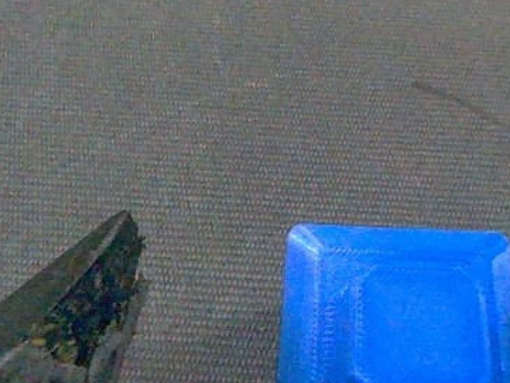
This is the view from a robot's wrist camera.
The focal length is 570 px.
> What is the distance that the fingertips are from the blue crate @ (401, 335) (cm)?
1.8 cm.
